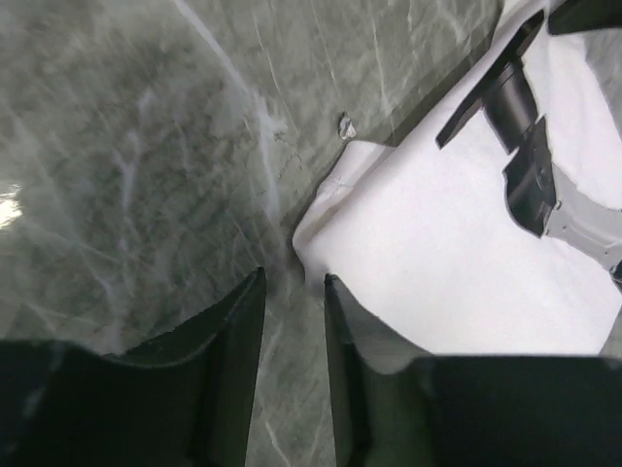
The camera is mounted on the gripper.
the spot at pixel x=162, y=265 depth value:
5.6 in.
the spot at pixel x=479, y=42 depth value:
8.5 in.
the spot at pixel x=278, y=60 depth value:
6.1 in.
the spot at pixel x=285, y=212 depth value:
6.5 in.
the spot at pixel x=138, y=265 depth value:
5.4 in.
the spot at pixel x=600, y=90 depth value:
10.0 in.
